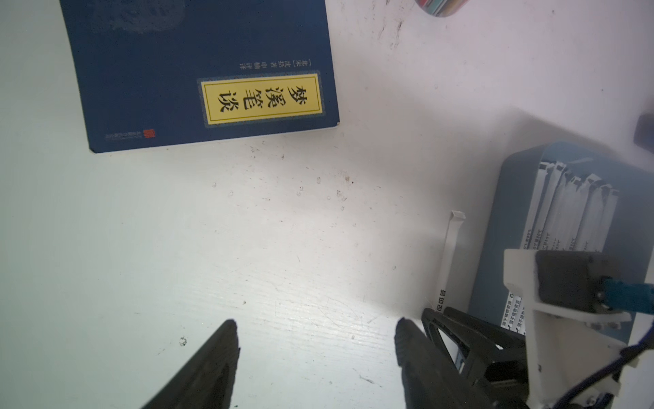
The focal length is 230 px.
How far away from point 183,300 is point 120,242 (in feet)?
0.210

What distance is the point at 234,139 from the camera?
19.1cm

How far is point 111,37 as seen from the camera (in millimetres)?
160

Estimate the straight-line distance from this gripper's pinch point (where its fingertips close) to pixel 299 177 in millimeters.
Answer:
132

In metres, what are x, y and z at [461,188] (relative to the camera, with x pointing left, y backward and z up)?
(-0.145, -0.240, 0.012)

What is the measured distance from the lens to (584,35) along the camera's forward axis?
0.850ft

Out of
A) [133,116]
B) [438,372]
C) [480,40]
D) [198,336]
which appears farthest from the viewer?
[480,40]

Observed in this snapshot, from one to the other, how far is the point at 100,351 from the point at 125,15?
0.239 metres

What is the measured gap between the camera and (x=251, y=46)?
0.588 feet

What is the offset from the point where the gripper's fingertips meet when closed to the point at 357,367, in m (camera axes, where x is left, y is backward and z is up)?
(-0.035, -0.136, -0.106)

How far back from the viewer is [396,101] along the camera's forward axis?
0.218 metres

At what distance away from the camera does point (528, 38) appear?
0.799 ft

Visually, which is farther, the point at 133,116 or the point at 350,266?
the point at 350,266

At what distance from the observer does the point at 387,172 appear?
22.2 cm

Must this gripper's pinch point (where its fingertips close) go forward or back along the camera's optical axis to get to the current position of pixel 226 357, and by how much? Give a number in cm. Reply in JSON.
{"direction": "back", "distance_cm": 1.9}

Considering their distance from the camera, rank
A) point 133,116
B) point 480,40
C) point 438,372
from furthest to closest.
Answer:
point 480,40 > point 133,116 > point 438,372

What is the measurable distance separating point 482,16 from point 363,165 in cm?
18.9

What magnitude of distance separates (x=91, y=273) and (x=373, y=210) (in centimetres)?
23.6

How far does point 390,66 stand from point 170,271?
256 mm

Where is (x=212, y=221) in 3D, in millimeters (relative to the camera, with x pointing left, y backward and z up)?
(93, -192, -16)

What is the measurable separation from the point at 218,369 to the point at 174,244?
14.7 centimetres

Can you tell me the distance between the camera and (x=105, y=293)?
0.589 ft

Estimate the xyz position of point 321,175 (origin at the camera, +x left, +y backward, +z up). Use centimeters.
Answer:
(0.2, -20.8, 2.2)

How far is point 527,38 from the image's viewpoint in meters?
0.243

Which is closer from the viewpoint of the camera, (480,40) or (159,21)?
(159,21)

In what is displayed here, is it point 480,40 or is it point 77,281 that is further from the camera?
point 480,40

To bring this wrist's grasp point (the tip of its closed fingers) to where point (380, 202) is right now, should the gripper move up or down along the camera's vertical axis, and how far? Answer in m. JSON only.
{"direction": "up", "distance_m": 0.050}
